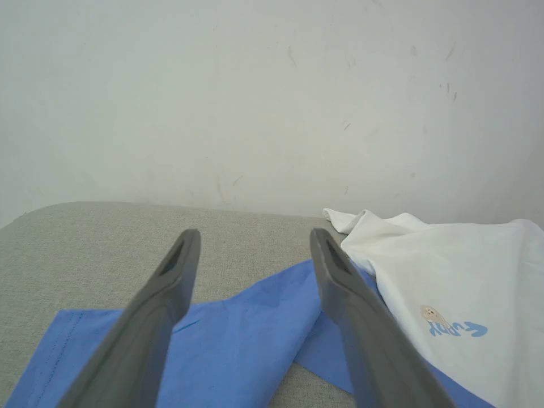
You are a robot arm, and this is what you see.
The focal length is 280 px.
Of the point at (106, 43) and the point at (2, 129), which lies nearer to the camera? the point at (106, 43)
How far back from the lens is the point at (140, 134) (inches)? about 20.9 inches
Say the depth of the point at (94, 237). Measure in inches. about 13.5 inches
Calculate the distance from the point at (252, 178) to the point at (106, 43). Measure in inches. about 13.8 inches
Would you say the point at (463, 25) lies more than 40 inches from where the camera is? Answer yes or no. no
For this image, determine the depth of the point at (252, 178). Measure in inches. about 22.8 inches
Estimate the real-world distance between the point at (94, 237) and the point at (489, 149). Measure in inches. about 27.5 inches
